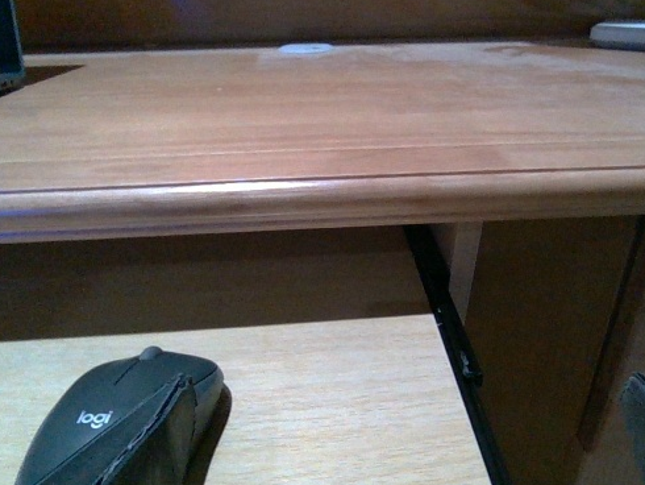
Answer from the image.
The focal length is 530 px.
Tell me how far into the scene the spot at pixel x=237, y=409 sits, measured from the camera.
=> approx. 0.228m
What's the length of the vector from the spot at pixel x=494, y=158 to the pale wooden pull-out shelf @ x=321, y=415?
=> approx. 0.155m
Give a pixel on the mouse, and its distance along the optical axis in m.
=> x=98, y=418, 0.177m
